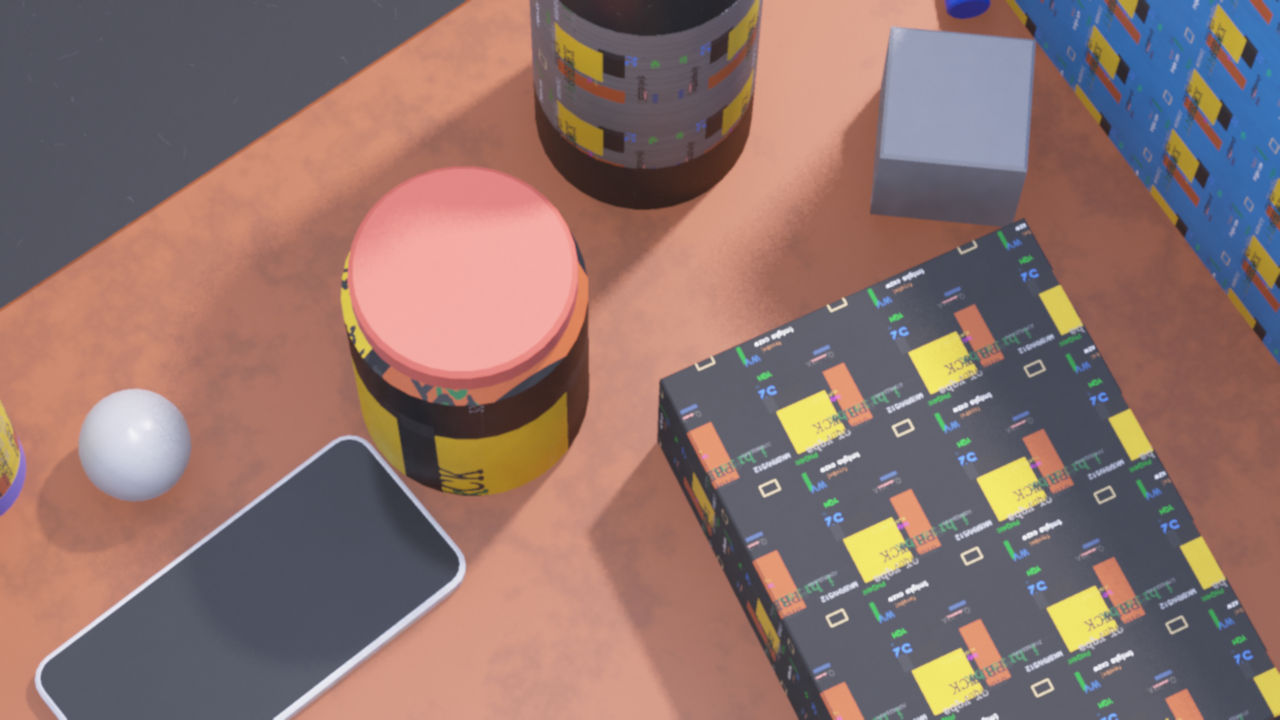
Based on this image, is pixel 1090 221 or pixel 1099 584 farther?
pixel 1090 221

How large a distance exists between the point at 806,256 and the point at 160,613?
29.1 centimetres

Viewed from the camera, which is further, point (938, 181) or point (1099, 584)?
point (938, 181)

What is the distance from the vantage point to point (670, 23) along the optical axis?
1.227m

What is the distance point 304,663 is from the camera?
130.2 cm

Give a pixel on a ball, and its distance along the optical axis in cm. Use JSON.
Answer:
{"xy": [134, 445], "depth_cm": 129.7}

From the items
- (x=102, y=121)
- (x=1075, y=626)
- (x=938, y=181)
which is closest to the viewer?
(x=1075, y=626)

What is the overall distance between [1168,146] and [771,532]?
0.753 ft

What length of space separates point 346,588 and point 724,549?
0.475ft

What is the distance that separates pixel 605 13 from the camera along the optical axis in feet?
4.017

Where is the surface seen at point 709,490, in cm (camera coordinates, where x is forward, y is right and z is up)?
(127.8, 2.6, -4.8)

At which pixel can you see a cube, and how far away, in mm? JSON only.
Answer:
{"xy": [953, 126], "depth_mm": 1331}

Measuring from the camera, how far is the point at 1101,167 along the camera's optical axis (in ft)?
4.553

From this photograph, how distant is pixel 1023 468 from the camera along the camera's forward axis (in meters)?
1.268

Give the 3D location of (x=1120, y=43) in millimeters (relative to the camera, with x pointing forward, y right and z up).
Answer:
(1329, 185, 122)

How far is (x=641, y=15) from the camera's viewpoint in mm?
1220

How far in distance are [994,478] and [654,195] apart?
193 mm

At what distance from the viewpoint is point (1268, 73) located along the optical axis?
1222 millimetres

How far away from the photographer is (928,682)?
1238 mm
